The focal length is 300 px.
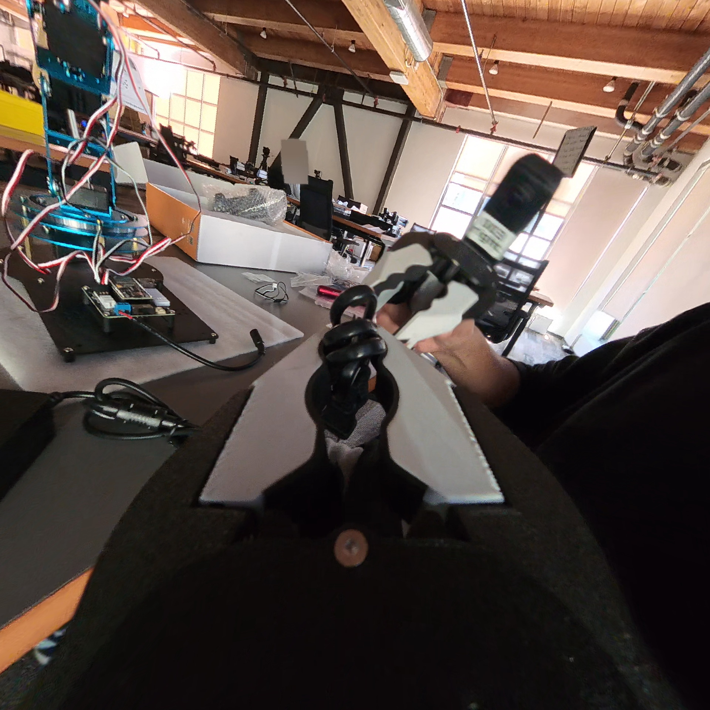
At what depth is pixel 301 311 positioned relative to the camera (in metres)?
0.525

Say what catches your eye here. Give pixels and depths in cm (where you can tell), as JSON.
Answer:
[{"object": "grey table", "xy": [76, 499], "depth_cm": 16.4}, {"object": "blue framed assembly", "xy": [76, 115], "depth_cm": 35.0}, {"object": "bundled black cable", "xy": [351, 355]}, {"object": "circuit board", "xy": [130, 295], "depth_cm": 29.1}]

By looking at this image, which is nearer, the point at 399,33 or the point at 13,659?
the point at 13,659

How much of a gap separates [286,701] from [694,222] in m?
5.117

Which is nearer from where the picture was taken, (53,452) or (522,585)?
(522,585)

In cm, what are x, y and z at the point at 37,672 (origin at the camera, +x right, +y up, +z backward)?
(-14.1, -14.1, -13.2)

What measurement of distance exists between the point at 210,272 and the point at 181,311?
0.215m

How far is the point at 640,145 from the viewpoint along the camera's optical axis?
4.321 metres

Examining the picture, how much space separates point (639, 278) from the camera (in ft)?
12.681

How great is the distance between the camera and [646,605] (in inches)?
7.64

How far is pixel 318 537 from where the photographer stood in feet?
0.701

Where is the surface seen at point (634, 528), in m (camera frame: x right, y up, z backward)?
(0.204, -0.127, -0.218)

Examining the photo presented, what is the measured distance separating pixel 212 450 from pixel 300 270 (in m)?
0.710

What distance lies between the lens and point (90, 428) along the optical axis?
20.0cm

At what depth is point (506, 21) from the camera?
3.671 meters

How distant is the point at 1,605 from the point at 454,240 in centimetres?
35.4

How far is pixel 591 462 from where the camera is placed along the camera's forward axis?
0.268 metres

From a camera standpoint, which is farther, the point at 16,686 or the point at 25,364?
the point at 25,364
